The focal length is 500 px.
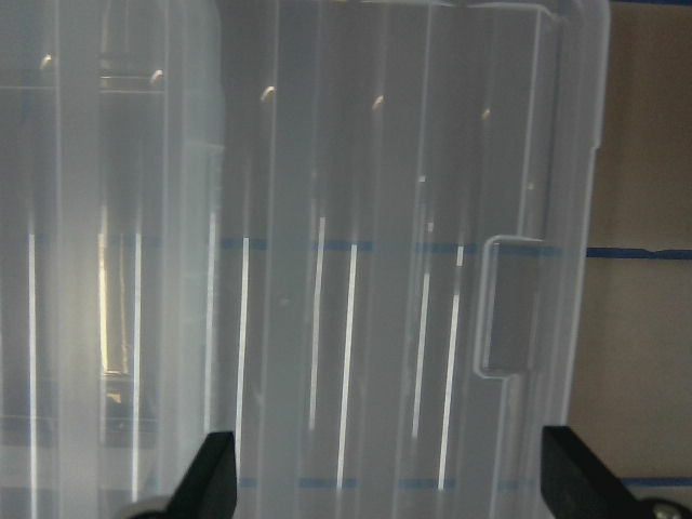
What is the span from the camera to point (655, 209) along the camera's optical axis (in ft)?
1.602

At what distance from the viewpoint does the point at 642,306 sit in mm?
499

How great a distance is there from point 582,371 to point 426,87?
319 mm

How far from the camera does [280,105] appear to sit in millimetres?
460

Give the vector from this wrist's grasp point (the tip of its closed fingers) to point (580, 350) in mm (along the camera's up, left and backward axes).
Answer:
(-34, -220, -342)

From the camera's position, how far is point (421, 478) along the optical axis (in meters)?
0.510

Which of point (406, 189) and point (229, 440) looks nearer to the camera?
point (229, 440)

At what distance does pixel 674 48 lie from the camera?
0.471 meters

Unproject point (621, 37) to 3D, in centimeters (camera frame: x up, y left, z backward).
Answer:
(20.8, -25.5, -46.8)

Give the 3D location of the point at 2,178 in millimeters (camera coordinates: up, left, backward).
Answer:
(72, 307, -444)

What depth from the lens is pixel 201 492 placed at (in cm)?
11.4

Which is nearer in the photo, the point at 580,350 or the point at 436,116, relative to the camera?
the point at 436,116

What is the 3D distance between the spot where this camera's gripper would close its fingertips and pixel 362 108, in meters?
0.363

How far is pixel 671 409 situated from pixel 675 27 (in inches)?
14.78

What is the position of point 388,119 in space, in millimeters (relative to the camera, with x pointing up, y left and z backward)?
(130, -38, -467)

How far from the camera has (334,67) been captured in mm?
459

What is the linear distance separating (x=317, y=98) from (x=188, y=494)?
0.402 m

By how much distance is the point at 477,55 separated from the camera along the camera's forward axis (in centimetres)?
46.4

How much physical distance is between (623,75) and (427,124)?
0.627 feet

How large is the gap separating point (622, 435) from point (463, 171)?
0.317 m

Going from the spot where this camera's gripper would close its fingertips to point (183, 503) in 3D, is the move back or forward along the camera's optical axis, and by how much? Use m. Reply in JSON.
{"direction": "back", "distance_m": 0.049}

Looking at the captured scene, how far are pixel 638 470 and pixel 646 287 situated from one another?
0.636ft

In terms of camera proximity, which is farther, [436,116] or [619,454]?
[619,454]

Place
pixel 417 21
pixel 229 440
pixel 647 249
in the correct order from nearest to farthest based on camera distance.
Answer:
pixel 229 440, pixel 417 21, pixel 647 249

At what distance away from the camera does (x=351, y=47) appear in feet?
1.502

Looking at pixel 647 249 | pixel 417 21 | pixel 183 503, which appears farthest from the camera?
pixel 647 249

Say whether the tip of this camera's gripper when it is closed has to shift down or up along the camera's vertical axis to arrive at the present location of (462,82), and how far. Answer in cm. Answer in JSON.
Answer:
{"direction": "up", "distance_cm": 22.2}
